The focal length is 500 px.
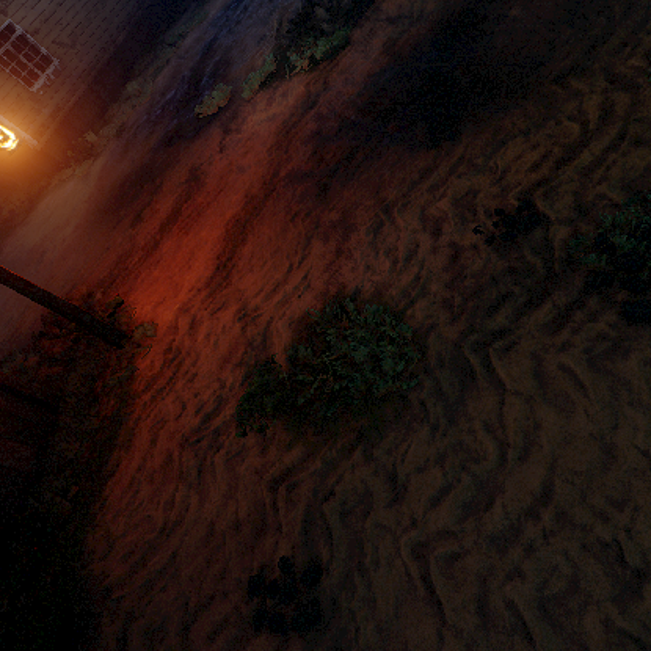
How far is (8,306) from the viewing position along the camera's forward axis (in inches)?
434

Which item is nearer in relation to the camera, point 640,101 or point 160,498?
point 640,101

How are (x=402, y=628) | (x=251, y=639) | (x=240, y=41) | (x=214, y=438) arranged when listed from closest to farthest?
(x=402, y=628) → (x=251, y=639) → (x=214, y=438) → (x=240, y=41)

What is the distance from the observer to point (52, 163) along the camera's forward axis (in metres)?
14.8

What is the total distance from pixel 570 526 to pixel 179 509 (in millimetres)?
3313

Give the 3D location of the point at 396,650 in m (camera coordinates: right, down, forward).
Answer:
(0.41, 1.86, 3.08)

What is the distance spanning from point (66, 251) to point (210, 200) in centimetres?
479

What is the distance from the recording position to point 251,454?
178 inches

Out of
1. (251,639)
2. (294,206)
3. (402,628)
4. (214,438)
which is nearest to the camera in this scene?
(402,628)

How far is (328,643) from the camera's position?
3.33 metres

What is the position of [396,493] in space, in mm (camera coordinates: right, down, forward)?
(488, 1127, 3540)

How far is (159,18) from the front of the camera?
17424mm

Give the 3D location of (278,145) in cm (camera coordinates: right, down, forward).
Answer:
(-69, -270, 725)

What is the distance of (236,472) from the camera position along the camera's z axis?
4550 millimetres

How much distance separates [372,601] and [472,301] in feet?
7.06

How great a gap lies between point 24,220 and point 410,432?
1477cm

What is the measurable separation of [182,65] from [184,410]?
11450mm

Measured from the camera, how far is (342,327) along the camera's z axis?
4588 mm

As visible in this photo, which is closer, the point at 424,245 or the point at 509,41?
the point at 424,245

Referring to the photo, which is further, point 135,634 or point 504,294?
point 135,634

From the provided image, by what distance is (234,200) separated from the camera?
7213 mm

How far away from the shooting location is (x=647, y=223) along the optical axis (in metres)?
3.23

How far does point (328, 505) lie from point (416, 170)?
3.30 metres
